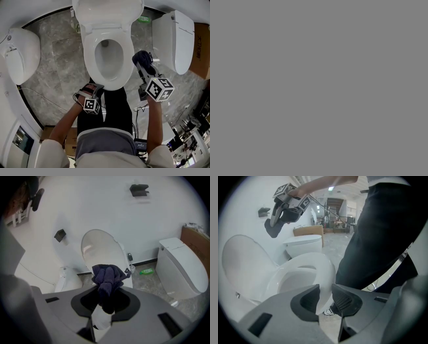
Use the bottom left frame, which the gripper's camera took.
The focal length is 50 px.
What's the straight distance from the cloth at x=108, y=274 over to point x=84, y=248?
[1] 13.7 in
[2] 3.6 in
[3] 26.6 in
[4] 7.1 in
1

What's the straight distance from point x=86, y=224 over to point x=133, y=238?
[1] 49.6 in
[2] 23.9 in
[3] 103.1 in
2

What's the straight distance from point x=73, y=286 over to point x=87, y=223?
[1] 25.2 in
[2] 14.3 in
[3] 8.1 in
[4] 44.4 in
4

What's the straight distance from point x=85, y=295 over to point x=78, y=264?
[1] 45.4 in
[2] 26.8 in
1

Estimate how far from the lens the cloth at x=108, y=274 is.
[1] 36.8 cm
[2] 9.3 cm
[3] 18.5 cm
2

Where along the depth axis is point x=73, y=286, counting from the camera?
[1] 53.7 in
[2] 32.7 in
2

